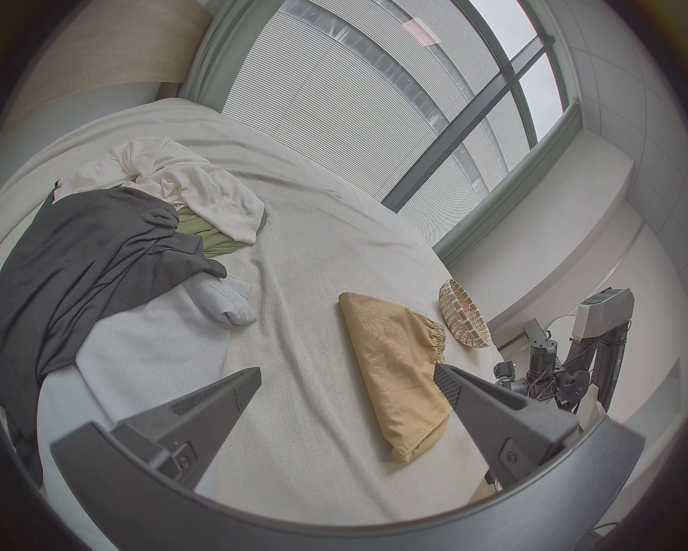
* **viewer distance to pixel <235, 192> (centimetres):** 28.5
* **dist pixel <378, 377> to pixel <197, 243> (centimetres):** 29.2
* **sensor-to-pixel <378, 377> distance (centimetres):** 22.6
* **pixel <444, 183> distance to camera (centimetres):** 130.5
